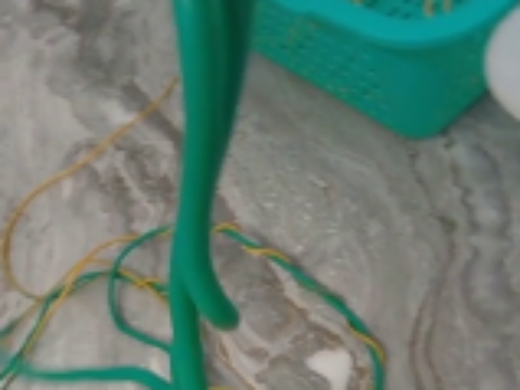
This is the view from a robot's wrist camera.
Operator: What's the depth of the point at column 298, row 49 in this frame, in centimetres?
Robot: I'd estimate 33.5 cm.
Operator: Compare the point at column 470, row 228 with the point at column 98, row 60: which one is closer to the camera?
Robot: The point at column 470, row 228 is nearer the lens.
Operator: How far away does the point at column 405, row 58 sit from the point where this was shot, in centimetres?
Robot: Somewhere near 25.6 cm.
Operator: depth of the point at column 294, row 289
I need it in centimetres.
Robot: Roughly 29.2 cm.
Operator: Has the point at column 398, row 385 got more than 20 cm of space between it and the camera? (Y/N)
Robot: Y
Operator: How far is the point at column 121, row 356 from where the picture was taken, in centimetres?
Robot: The depth is 28.7 cm.
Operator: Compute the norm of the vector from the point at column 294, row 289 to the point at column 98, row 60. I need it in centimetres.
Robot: They're about 25.1 cm apart.
